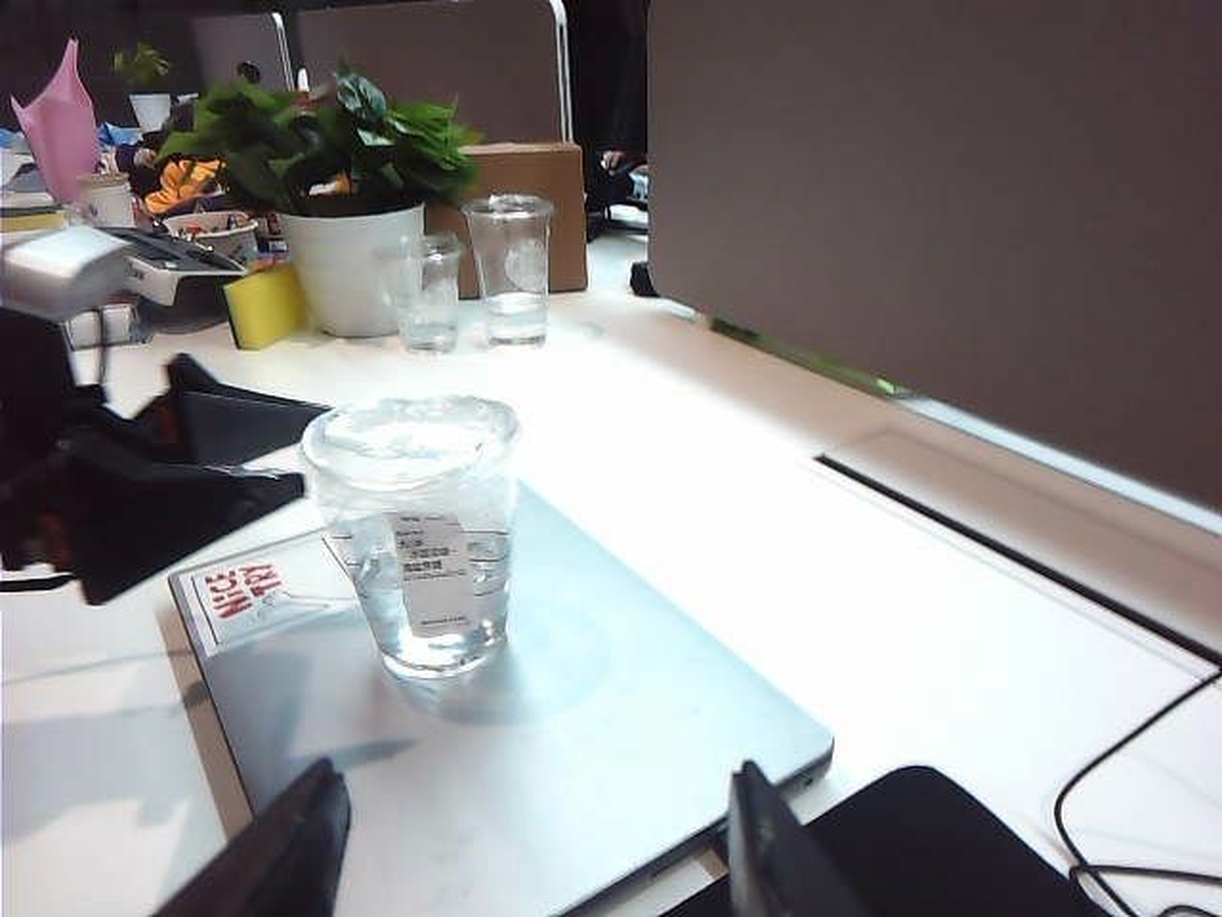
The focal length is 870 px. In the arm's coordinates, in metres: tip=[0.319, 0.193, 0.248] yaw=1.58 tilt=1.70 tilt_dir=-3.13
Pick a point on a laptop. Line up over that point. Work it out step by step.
Laptop: pixel (629, 736)
Where the gripper would land: below the picture
Offset right in the picture ≈ 0.013 m
Offset up in the picture ≈ 0.234 m
Picture right, in the arm's axes = (cos(yaw), sin(yaw)) = (cos(1.58), sin(1.58)) = (-0.009, 1.000)
Picture up, in the arm's axes = (-sin(yaw), cos(yaw)) = (-1.000, -0.009)
Move = offset right × picture right + offset up × picture up = 0.013 × (-0.009, 1.000) + 0.234 × (-1.000, -0.009) = (-0.234, 0.011) m
New position = tip + move = (0.319, 0.193) + (-0.234, 0.011) = (0.085, 0.204) m
Distance to move = √((-0.234)² + 0.011²) = 0.234 m
Lined up already (within 0.02 m)? 0.234 ≥ 0.02, so no
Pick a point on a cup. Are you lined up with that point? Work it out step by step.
Cup: pixel (417, 533)
Where the gripper would land: below the picture
Offset right in the picture ≈ -0.083 m
Offset up in the picture ≈ 0.259 m
Picture right, in the arm's axes = (cos(yaw), sin(yaw)) = (cos(1.58), sin(1.58)) = (-0.009, 1.000)
Picture up, in the arm's axes = (-sin(yaw), cos(yaw)) = (-1.000, -0.009)
Move = offset right × picture right + offset up × picture up = -0.083 × (-0.009, 1.000) + 0.259 × (-1.000, -0.009) = (-0.258, -0.085) m
New position = tip + move = (0.319, 0.193) + (-0.258, -0.085) = (0.061, 0.108) m
Distance to move = √((-0.258)² + (-0.085)²) = 0.272 m
Lined up (within 0.02 m)? 0.272 ≥ 0.02, so no
